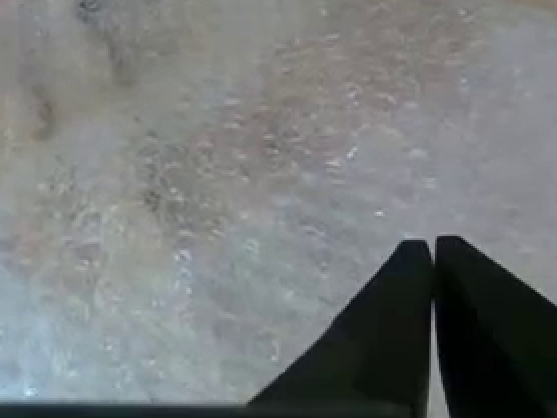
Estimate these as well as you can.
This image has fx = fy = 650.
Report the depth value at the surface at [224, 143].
9.7 inches
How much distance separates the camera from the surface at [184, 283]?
8.9 inches
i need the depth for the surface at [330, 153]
9.1 inches
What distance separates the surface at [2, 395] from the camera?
8.9 inches
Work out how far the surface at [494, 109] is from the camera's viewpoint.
8.6 inches
